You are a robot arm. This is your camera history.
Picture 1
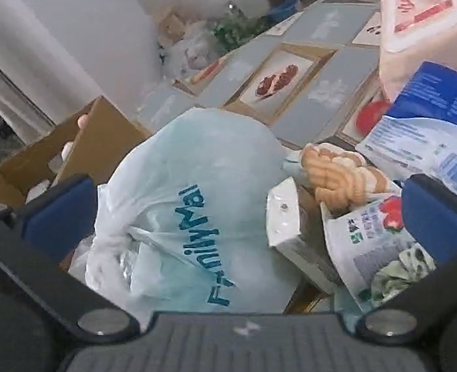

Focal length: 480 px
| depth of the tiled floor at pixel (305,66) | 23.0 inches. |
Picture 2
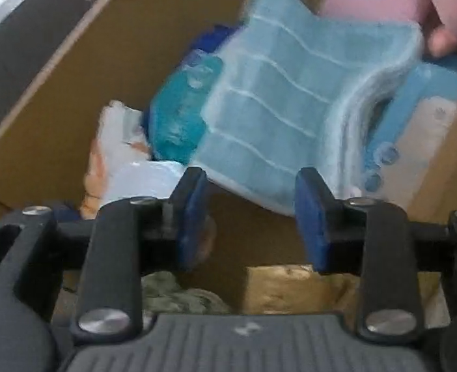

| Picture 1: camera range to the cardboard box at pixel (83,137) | 21.8 inches. |
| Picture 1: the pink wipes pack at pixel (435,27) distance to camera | 13.9 inches. |
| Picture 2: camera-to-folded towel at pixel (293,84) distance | 13.3 inches. |
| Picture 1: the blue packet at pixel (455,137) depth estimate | 11.2 inches. |
